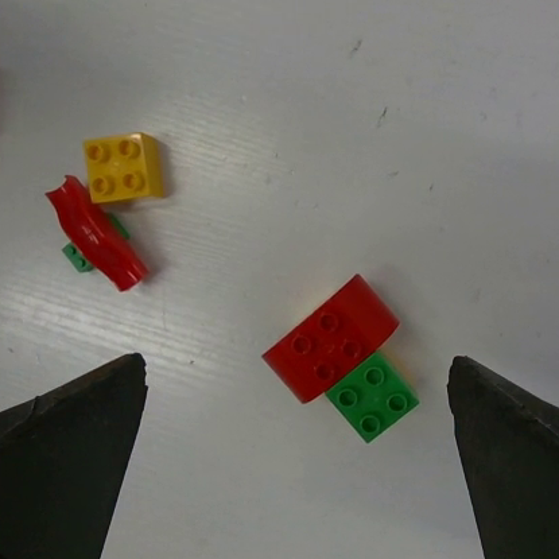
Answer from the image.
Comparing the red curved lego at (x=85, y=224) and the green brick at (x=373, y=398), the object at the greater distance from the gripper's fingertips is the red curved lego.
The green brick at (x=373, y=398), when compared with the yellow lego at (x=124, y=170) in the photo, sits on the right.
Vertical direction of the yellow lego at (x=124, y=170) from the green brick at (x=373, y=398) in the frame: up
